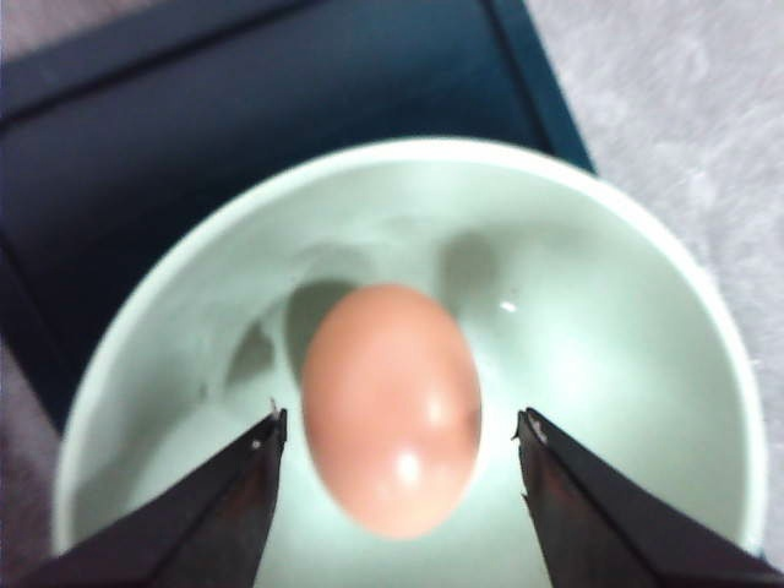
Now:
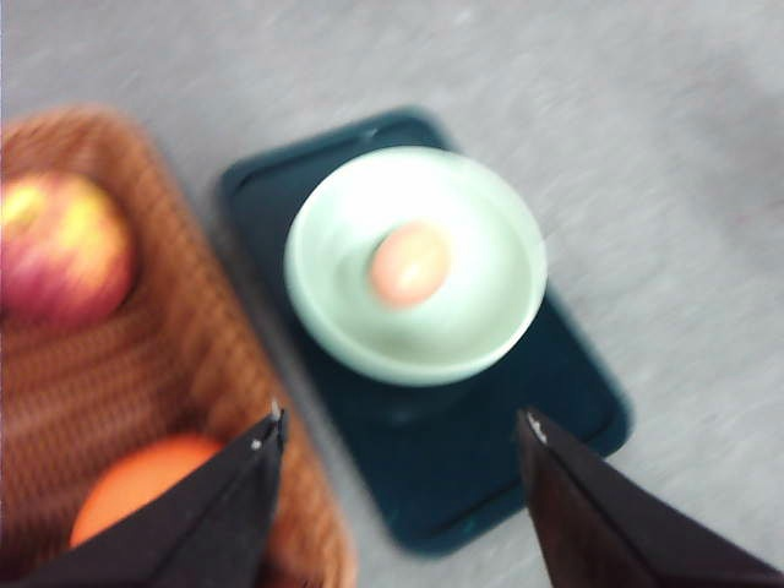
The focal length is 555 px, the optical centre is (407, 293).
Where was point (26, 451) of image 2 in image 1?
out of view
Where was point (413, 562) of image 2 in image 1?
out of view
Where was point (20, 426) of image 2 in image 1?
out of view
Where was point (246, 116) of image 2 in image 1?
out of view
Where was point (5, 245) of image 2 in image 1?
out of view
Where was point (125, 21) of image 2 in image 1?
out of view
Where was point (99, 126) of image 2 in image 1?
out of view
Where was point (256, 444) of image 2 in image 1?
on the gripper
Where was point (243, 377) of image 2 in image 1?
out of view
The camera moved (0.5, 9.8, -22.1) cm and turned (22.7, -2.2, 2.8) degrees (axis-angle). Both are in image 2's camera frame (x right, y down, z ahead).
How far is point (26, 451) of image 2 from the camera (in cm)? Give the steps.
Same point in image 1: out of view, so can't triangulate
Estimated depth ~ 27.8 cm
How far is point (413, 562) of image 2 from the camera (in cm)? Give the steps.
Same point in image 1: out of view, so can't triangulate
Estimated depth ~ 29.4 cm
